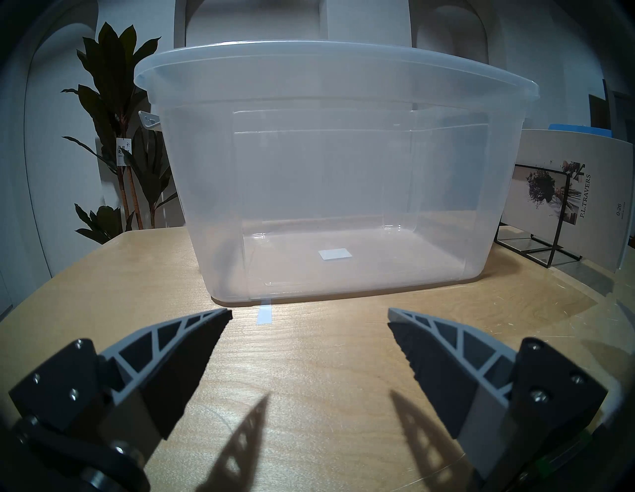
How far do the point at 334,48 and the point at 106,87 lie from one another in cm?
114.2

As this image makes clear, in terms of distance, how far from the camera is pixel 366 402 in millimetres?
147

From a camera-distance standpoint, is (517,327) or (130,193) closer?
(517,327)

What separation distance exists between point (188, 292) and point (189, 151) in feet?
0.558

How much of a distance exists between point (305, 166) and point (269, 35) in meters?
1.514

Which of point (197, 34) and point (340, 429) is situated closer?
point (340, 429)

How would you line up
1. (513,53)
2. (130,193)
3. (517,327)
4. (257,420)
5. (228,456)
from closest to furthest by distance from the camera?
(228,456)
(257,420)
(517,327)
(130,193)
(513,53)

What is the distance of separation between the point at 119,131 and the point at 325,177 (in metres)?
1.226

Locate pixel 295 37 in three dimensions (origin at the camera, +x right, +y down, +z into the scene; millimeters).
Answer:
(-98, -1194, 1237)

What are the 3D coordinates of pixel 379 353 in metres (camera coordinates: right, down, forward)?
(0.054, 0.087, 0.187)

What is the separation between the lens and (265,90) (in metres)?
0.170

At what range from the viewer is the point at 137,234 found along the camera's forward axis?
494 mm

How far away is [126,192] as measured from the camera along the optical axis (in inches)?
42.11

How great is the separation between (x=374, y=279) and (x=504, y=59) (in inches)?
82.35

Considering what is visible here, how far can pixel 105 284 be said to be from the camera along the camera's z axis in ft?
0.964

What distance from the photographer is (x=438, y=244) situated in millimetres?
256

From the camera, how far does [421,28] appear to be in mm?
1319

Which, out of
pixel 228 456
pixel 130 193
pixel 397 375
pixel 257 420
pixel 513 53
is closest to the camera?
pixel 228 456

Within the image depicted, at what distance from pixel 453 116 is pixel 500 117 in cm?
5.7

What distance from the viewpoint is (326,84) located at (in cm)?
17.1

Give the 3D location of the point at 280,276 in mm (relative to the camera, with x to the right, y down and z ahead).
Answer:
(-33, 33, 250)

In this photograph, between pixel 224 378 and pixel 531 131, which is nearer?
pixel 224 378

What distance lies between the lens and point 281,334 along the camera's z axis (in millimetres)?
211
